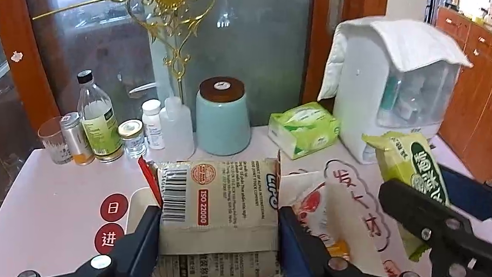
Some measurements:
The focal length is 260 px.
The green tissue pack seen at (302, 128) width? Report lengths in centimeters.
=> 10cm
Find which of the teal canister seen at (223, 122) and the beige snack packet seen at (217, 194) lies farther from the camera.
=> The teal canister
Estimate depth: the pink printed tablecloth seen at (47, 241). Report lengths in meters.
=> 0.38m
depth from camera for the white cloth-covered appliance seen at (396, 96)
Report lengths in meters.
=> 0.43m
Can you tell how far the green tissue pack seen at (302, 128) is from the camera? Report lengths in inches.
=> 20in
